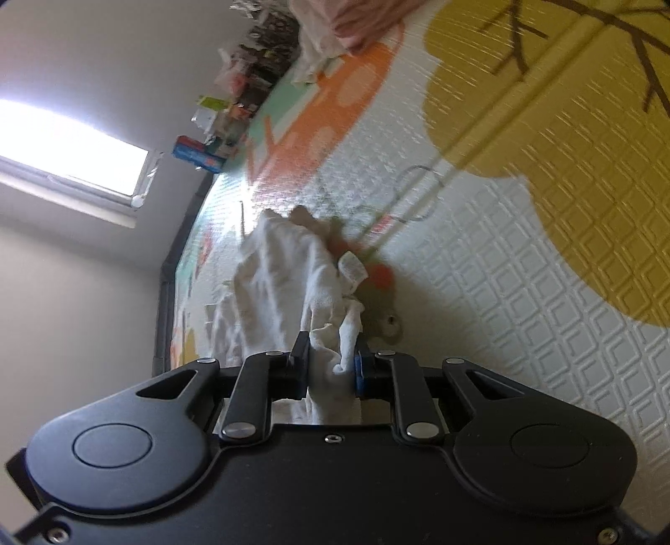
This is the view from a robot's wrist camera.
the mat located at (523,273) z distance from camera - 14.0 cm.
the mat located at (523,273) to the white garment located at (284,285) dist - 15.2 cm.
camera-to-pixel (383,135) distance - 26.1 cm.
